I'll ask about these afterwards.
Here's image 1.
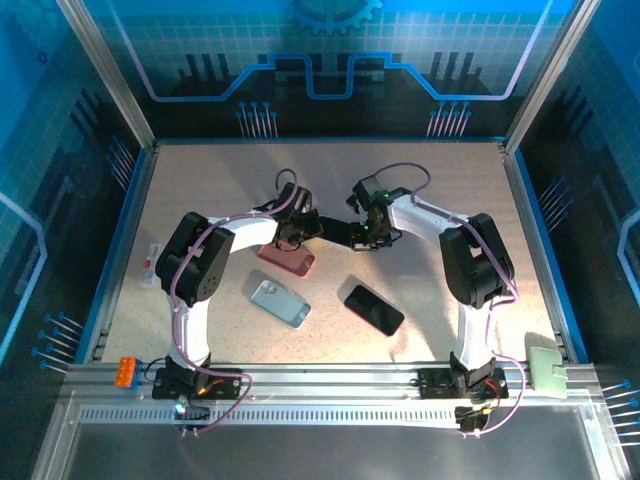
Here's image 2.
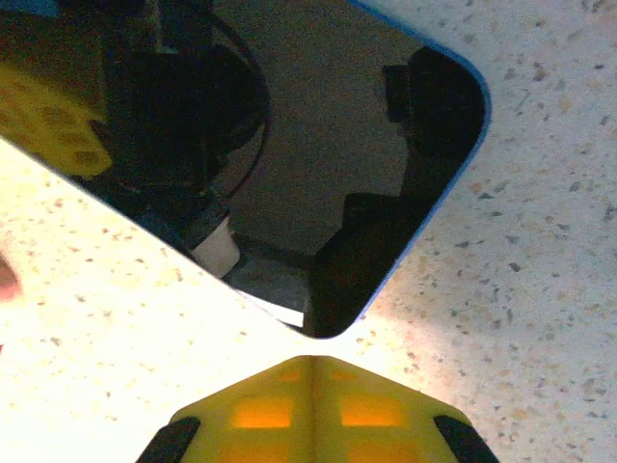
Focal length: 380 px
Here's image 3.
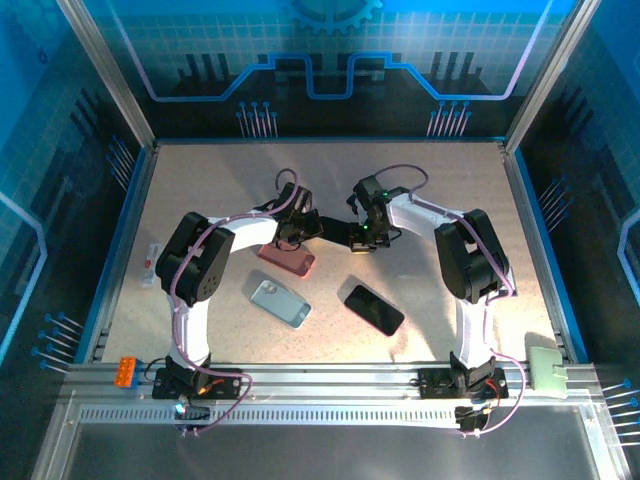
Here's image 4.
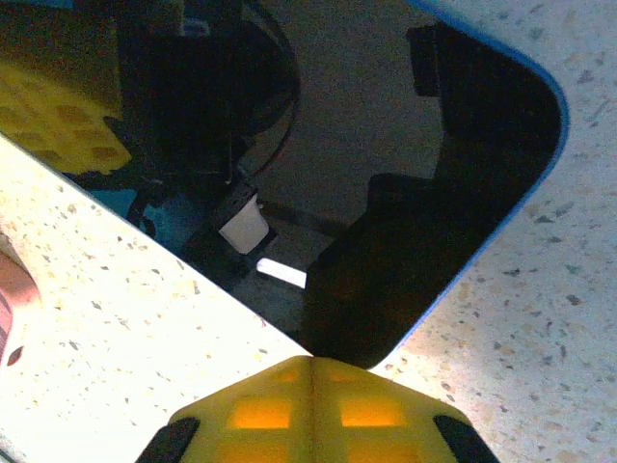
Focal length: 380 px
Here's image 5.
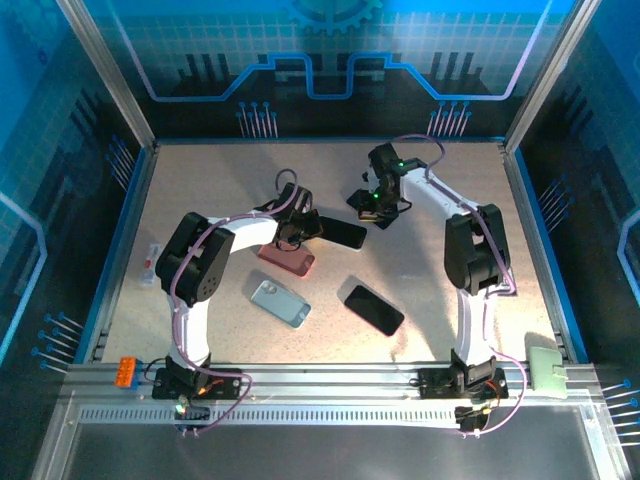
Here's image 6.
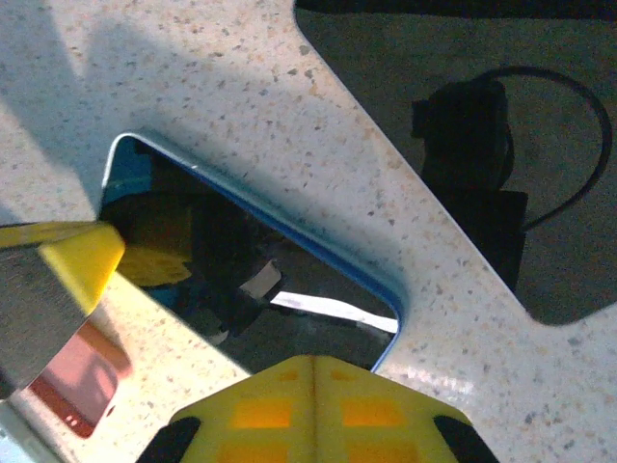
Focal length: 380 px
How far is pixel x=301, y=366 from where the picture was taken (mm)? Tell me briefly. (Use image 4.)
Depth: 83 mm.

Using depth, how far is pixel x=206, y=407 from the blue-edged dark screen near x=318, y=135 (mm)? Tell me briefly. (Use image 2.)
Around 66 mm, point to point.

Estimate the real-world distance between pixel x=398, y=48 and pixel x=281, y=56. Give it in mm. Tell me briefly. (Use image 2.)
~28 mm

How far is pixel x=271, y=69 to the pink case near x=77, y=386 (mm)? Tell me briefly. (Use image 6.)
Looks like 227 mm.

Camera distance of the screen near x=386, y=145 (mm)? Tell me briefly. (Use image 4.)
It's roughly 83 mm from the lens.

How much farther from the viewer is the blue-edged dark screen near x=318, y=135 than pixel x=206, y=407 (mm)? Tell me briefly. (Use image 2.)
Depth difference is 29 mm.

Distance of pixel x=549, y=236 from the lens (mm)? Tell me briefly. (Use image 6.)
It's 122 mm away.

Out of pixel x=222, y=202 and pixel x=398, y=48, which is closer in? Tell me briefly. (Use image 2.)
The nearer one is pixel x=398, y=48.

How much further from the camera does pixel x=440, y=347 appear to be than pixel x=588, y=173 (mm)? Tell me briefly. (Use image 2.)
Estimated 22 mm.

